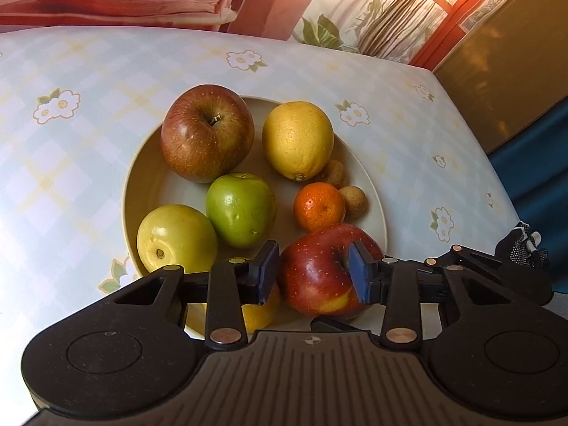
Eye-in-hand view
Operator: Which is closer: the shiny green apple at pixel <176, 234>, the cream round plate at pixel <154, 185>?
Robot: Looking at the shiny green apple at pixel <176, 234> and the cream round plate at pixel <154, 185>, the camera sits closer to the shiny green apple.
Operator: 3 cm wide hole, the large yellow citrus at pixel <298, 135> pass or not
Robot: no
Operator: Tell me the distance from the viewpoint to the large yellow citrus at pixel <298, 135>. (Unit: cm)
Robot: Looking through the camera, the large yellow citrus at pixel <298, 135> is about 20.8 cm away.
